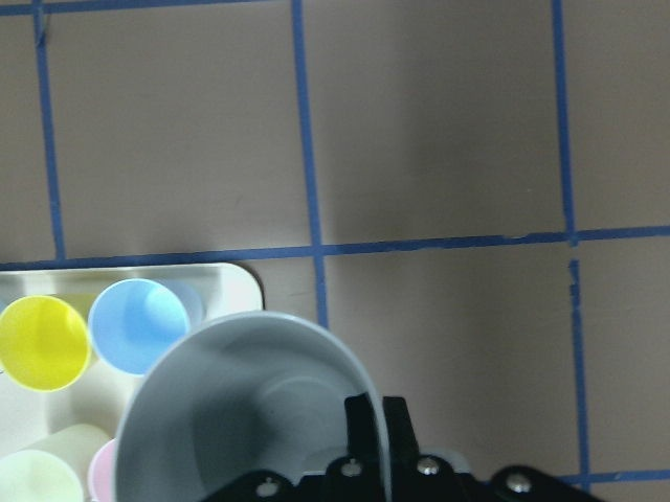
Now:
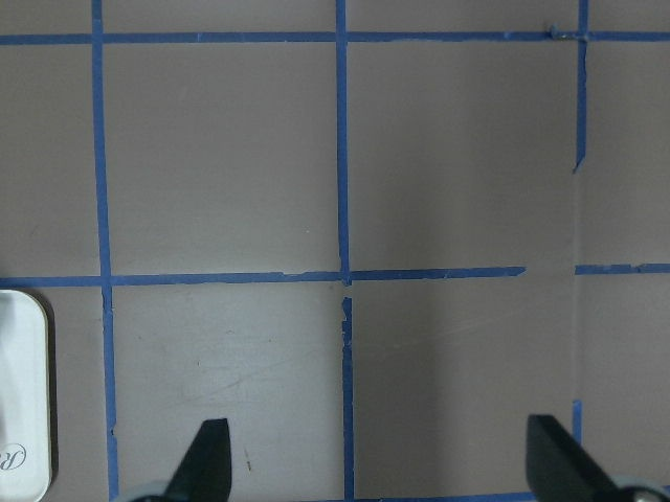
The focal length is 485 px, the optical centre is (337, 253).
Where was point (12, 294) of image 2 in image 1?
[221, 266]
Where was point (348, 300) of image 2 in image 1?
[575, 263]
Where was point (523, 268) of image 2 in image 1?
out of view
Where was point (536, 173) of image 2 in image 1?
out of view
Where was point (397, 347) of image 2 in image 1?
[628, 311]
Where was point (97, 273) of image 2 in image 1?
[308, 243]
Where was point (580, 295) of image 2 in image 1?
out of view
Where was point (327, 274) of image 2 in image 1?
[551, 235]
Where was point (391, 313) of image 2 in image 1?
[621, 274]
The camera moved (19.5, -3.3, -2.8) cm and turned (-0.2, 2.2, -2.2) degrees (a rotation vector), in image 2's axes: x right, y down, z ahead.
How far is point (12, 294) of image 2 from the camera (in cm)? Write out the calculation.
Same point in image 1: (221, 266)
Lens distortion: small
Without the rotation = (221, 266) rotated by (0.2, -2.2, 2.2) degrees = (201, 260)
Parallax in x = 201 - 12 = 189 px
Pixels from centre = 201 - 337 = -136 px
Depth = (focal length * move right - pixels from centre * move ahead) / parallax = (485 * 19.5 - (-136) * (-2.8)) / 189 = (9457.5 - 380.8) / 189 = 9076.7 / 189 = 48.0 cm
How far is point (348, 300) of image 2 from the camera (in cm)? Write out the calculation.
Same point in image 1: (575, 263)
Lens distortion: small
Without the rotation = (575, 263) rotated by (0.2, -2.2, 2.2) degrees = (552, 270)
Parallax in x = 552 - 348 = 204 px
Pixels from centre = 552 - 337 = 215 px
Depth = (focal length * move right - pixels from centre * move ahead) / parallax = (485 * 19.5 - 215 * (-2.8)) / 204 = (9457.5 - (-602)) / 204 = 10059.5 / 204 = 49.3 cm
